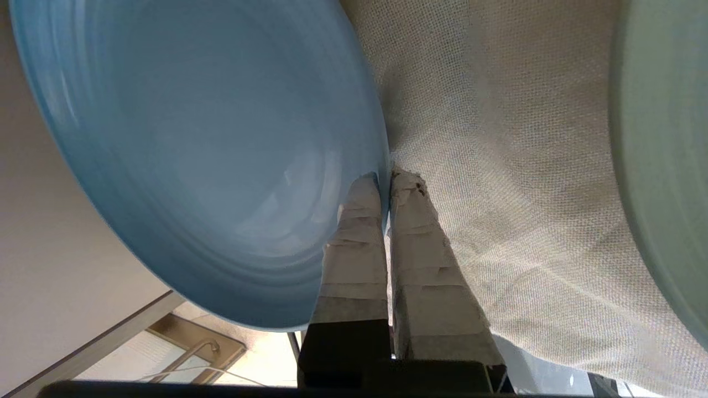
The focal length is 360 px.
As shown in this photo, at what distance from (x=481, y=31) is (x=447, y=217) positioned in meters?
0.076

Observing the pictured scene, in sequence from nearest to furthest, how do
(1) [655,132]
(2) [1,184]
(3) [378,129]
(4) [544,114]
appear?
(1) [655,132] < (4) [544,114] < (3) [378,129] < (2) [1,184]

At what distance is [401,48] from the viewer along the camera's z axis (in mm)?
107

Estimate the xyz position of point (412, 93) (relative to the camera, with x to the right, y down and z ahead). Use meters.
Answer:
(0.018, -0.035, 0.116)

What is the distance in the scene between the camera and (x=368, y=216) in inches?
4.36

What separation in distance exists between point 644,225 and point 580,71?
0.038 m

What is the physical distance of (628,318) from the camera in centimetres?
11.0

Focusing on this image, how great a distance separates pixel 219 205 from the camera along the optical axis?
209mm

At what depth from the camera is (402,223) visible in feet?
0.350

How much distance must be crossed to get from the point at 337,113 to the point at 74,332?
0.247 m

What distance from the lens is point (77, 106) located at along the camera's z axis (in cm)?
18.8

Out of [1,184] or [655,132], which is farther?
[1,184]

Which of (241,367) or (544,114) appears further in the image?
(241,367)

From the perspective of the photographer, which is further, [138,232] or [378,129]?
[138,232]

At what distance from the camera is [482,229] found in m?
0.137

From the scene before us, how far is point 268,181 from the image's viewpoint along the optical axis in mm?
184

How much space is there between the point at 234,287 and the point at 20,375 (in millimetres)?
149

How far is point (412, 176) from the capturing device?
126 millimetres

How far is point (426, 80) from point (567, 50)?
0.129 feet

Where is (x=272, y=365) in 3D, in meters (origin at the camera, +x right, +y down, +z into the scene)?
(-0.312, 0.611, 1.319)

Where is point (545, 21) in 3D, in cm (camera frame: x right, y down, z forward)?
(4.3, -4.1, 8.1)

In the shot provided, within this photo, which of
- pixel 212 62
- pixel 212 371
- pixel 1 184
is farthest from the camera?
pixel 212 371

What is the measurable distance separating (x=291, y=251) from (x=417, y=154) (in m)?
0.099
